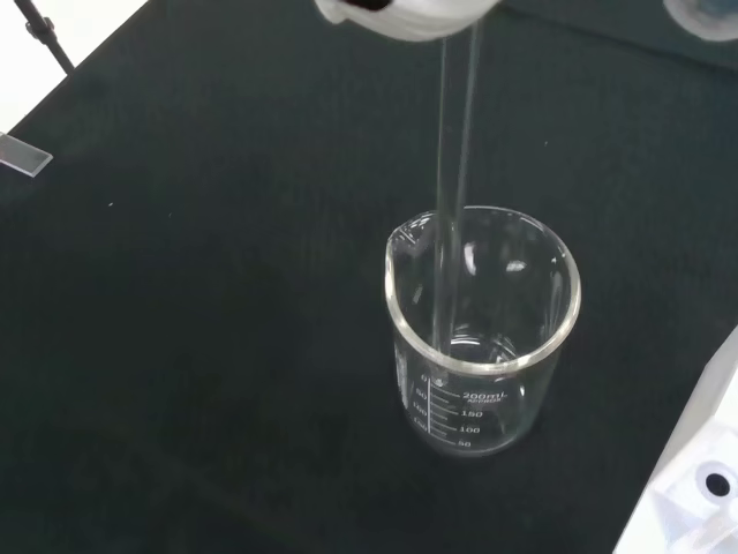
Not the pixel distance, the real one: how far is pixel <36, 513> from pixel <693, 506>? 0.28 metres
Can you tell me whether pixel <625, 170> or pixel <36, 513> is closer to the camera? Pixel <36, 513>
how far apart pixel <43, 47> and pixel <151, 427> 0.87 metres
